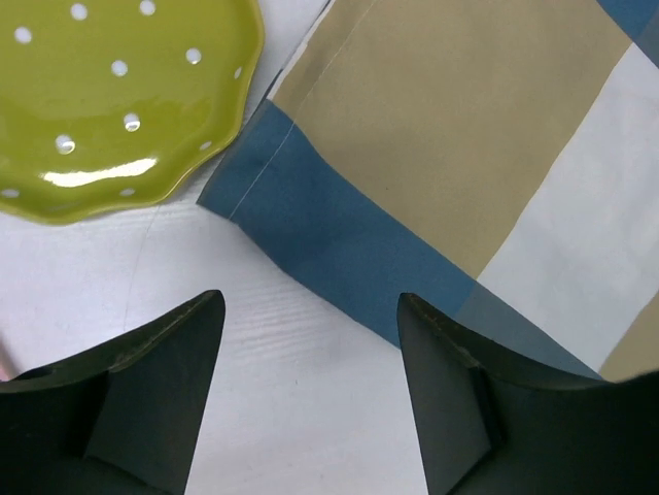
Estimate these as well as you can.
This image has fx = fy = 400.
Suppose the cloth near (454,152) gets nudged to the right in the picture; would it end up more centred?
no
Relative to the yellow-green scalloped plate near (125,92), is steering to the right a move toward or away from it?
away from
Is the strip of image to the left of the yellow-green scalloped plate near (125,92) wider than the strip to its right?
no
